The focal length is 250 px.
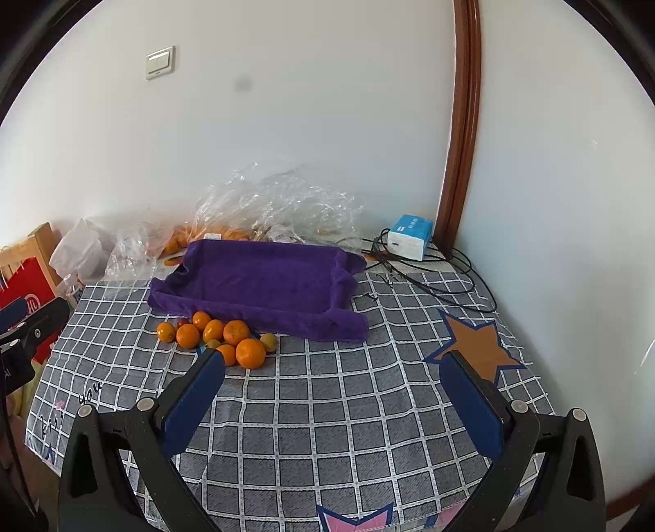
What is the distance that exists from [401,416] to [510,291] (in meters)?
0.392

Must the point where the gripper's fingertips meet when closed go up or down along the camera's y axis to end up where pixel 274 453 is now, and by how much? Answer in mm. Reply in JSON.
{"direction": "down", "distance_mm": 158}

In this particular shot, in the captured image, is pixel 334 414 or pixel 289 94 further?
pixel 289 94

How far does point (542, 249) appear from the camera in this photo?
0.358 metres

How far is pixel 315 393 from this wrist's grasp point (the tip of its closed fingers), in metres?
0.203

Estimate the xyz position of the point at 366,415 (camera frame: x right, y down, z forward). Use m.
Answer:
(0.040, 0.165, 0.271)

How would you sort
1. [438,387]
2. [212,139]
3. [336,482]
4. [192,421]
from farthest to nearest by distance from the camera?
[212,139] > [438,387] > [336,482] > [192,421]

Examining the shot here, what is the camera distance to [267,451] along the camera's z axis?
0.227m

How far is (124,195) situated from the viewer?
0.535 m

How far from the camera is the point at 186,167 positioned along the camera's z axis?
0.538 m

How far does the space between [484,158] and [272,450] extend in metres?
0.719

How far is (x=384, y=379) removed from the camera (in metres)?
0.313

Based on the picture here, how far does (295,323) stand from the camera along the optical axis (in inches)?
14.37

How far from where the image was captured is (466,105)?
1.563ft

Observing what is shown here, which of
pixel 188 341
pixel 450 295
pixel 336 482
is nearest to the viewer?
pixel 336 482

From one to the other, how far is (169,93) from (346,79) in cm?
45.2

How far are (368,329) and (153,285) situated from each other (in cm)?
38.8

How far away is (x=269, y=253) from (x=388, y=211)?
14.03 inches

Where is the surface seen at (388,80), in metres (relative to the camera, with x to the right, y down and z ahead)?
(0.138, -0.495, 0.473)

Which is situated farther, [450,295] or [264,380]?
[450,295]

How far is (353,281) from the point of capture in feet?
1.437

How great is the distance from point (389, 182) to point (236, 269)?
0.448 meters

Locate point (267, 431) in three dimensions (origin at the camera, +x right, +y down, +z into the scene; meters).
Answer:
(-0.075, 0.177, 0.248)

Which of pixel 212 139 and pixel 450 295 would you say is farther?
pixel 212 139

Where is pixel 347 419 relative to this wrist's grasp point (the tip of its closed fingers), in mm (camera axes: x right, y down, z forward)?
(17, 131, 138)

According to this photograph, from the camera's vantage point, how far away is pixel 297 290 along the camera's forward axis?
1.501 ft

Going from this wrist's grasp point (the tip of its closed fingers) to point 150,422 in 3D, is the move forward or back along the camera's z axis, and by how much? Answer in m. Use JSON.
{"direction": "back", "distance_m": 0.076}
